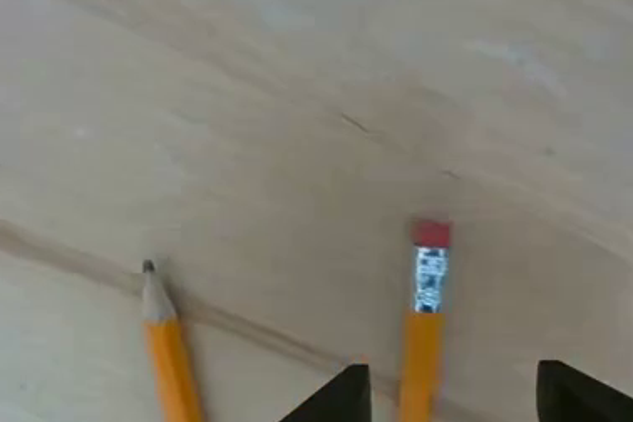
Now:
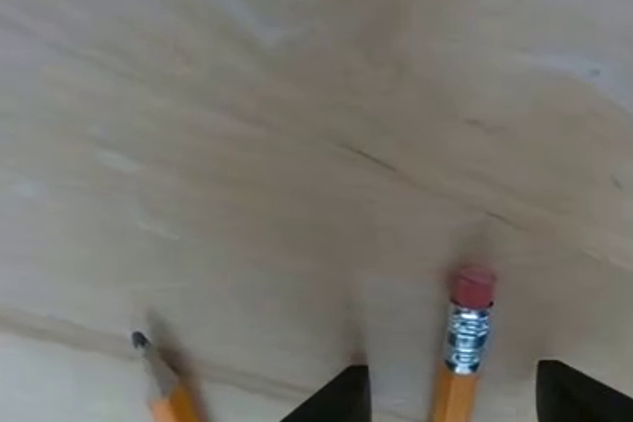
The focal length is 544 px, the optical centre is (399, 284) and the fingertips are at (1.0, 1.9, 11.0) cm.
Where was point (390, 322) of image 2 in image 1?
[362, 269]
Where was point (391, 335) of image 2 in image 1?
[363, 282]
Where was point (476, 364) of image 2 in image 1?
[436, 305]
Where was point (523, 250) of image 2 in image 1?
[475, 204]
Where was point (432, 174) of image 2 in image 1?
[400, 134]
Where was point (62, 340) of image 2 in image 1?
[86, 274]
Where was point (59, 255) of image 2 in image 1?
[101, 191]
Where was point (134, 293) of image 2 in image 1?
[151, 231]
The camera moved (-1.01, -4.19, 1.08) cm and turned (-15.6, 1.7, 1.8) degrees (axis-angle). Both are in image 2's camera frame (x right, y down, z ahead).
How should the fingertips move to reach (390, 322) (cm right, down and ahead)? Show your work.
Same point in image 1: (362, 269)
Lens distortion: small
Without the rotation = (362, 269) rotated by (15.6, -1.7, -1.8) degrees = (341, 117)
Parallax in y = 117 − 322 = -205 px
Pixels from centre = 117 − 284 = -167 px
Depth = (focal length × move down − pixels from centre × move ahead) ÷ parallax = (544 × (-4.19) − (-167) × 1.08) ÷ (-205) = (-2279.36 − (-180.36)) ÷ (-205) = -2099 ÷ (-205) = 10.2 cm
Right of the camera = (x − centre x) × depth ÷ focal length = (390 − 399) × 10.2 ÷ 544 = -0.2 cm
Down from the camera = (y − centre y) × depth ÷ focal length = (322 − 284) × 10.2 ÷ 544 = 0.7 cm
Offset = (right, down, depth) − fingertips = (-0.2, 0.7, 10.2) − (1.0, 1.9, 11.0) = (-1.2, -1.2, -0.8) cm
Would closing now pinch that exact spot? maybe
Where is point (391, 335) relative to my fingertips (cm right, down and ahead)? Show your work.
Same point in image 1: (363, 282)
Lens distortion: small
Without the rotation = (363, 282) rotated by (15.6, -1.7, -1.8) degrees = (342, 131)
Parallax in y = 131 − 335 = -204 px
Pixels from centre = 131 − 284 = -153 px
Depth = (focal length × move down − pixels from centre × move ahead) ÷ parallax = (544 × (-4.19) − (-153) × 1.08) ÷ (-204) = (-2279.36 − (-165.24)) ÷ (-204) = -2114.12 ÷ (-204) = 10.4 cm
Right of the camera = (x − centre x) × depth ÷ focal length = (391 − 399) × 10.4 ÷ 544 = -0.2 cm
Down from the camera = (y − centre y) × depth ÷ focal length = (335 − 284) × 10.4 ÷ 544 = 1.0 cm
Offset = (right, down, depth) − fingertips = (-0.2, 1.0, 10.4) − (1.0, 1.9, 11.0) = (-1.2, -0.9, -0.6) cm
Would closing now pinch that exact spot? maybe
